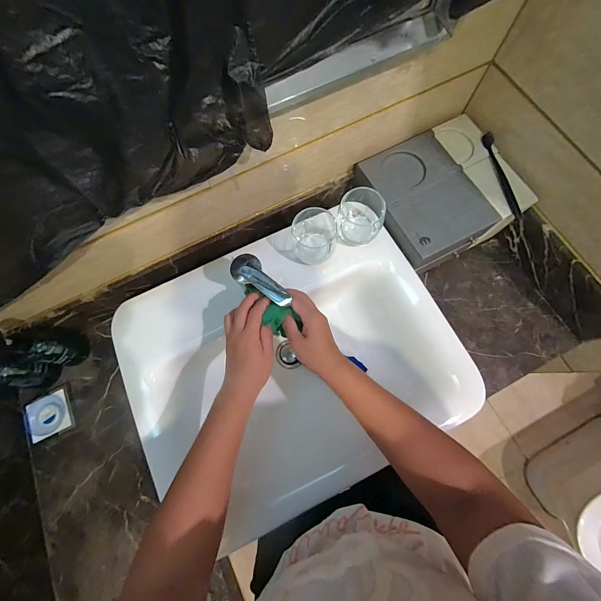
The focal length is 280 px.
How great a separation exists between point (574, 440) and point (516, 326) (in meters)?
0.940

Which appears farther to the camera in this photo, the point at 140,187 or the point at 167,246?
the point at 167,246

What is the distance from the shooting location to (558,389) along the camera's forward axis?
118.2 centimetres

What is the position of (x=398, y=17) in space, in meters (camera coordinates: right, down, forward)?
(0.115, -0.331, 0.328)

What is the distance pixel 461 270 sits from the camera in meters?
0.619

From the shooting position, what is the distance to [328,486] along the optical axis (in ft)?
1.561

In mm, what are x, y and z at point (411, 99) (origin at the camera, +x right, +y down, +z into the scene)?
(192, -349, 487)

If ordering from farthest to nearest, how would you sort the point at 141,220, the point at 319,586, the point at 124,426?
the point at 124,426, the point at 141,220, the point at 319,586

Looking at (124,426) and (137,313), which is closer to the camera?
(137,313)

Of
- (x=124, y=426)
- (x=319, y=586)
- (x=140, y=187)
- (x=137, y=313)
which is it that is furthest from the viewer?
(x=124, y=426)

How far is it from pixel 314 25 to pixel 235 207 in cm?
27.9

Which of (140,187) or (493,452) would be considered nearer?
(140,187)

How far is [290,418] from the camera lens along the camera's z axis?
541 mm

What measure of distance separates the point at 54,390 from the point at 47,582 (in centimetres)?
32.0

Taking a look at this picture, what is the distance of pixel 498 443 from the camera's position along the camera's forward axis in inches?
45.87

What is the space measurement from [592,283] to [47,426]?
41.47 inches

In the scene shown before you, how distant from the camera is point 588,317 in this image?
54.1 cm

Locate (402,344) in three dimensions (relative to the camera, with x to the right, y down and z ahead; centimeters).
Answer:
(19.2, 8.4, 52.9)

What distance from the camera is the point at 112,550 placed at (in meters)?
0.500

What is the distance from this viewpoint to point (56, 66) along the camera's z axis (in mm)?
205

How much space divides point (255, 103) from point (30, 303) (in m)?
0.501

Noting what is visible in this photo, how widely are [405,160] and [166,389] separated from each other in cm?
61.2

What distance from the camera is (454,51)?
437 millimetres
